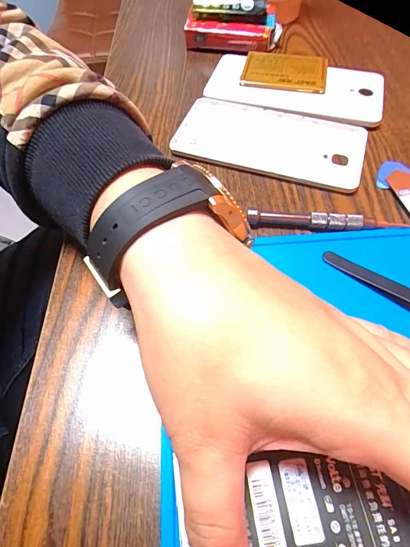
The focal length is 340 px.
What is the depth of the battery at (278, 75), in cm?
30.0
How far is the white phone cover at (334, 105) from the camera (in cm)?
29.9
